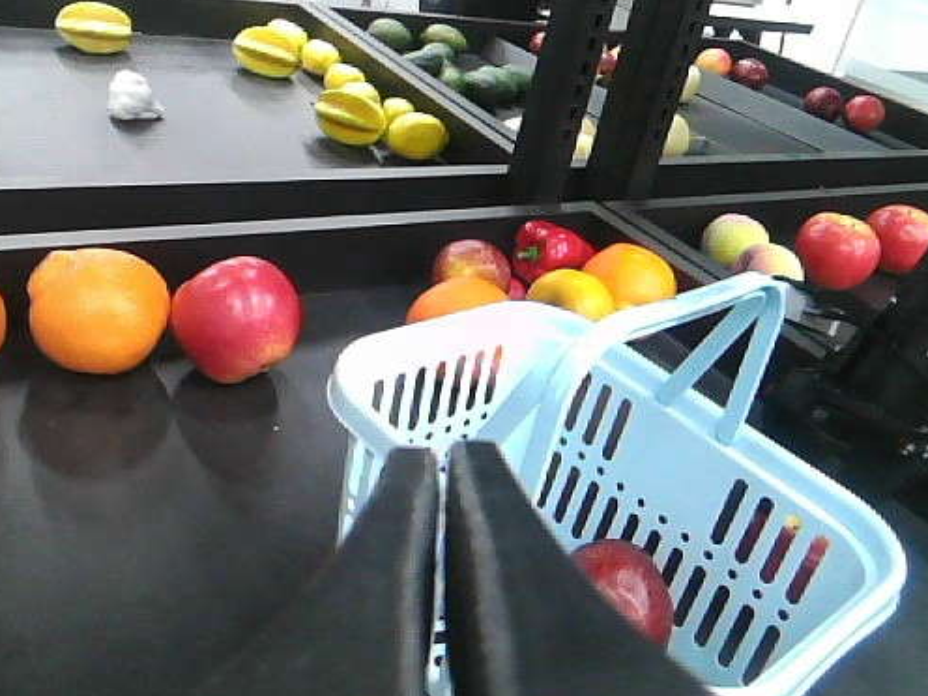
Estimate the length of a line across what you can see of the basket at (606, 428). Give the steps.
Actual size ≈ 28.6 cm
Edge pixels: (389, 330), (904, 563)
Size in pixels = √((904 − 389)² + (563 − 330)²) = 565 px
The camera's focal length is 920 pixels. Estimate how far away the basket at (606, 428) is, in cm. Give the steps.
Distance from the camera = focal length × actual size ÷ size in pixels = 920 × 28.6 ÷ 565 = 46.6 cm
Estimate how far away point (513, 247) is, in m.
0.981
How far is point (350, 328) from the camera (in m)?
0.832
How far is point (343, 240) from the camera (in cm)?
86.0
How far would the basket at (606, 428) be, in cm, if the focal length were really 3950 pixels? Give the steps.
Distance from the camera = focal length × actual size ÷ size in pixels = 3950 × 28.6 ÷ 565 = 199.9 cm
